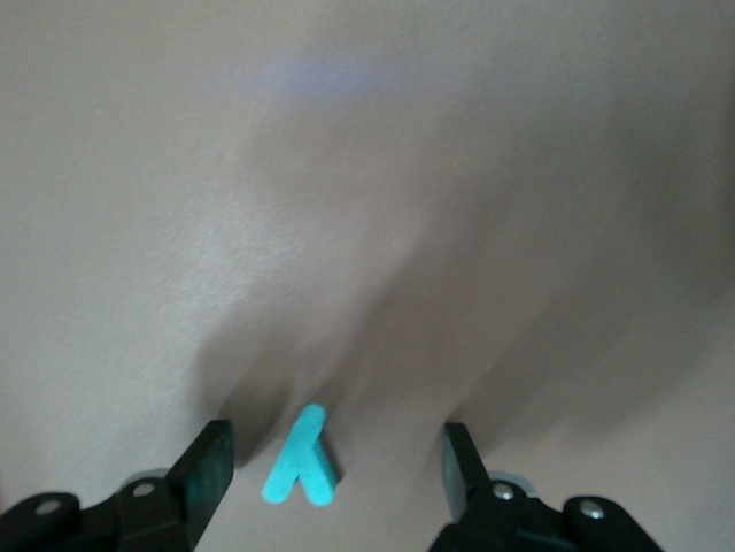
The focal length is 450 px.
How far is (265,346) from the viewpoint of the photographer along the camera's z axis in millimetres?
146

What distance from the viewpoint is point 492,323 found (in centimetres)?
14.3

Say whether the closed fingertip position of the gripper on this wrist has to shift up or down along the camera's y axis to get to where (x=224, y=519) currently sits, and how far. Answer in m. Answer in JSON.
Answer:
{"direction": "down", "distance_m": 0.027}

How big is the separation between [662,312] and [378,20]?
12.6 centimetres

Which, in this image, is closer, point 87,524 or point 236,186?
point 87,524

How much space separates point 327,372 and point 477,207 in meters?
0.071

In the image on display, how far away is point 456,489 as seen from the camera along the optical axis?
12.9cm

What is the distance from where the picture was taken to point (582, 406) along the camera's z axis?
0.484ft

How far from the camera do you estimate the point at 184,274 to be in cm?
14.2

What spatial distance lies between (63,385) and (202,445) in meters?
0.058

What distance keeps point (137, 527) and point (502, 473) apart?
0.112 m

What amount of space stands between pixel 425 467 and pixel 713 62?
153mm

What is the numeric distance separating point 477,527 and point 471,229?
0.267ft

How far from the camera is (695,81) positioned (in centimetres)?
12.9

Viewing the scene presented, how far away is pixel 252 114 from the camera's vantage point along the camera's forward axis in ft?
0.437

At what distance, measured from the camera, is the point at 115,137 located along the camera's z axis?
5.32 inches

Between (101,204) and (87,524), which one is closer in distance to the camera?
(87,524)

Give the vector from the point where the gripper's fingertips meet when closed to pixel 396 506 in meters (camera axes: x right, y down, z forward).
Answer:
(0.020, 0.021, -0.008)

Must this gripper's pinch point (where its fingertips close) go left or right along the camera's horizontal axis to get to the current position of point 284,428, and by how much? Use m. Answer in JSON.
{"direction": "left", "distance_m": 0.019}

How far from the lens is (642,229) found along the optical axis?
137 millimetres

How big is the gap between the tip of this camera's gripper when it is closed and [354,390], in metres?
0.028

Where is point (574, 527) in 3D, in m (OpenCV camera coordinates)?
(0.045, 0.055, 0.097)

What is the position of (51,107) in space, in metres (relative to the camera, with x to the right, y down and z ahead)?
(-0.097, -0.052, 0.134)

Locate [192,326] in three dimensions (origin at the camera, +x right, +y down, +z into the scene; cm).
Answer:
(-5.8, 1.6, 14.5)

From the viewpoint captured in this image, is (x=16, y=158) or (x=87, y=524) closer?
(x=87, y=524)
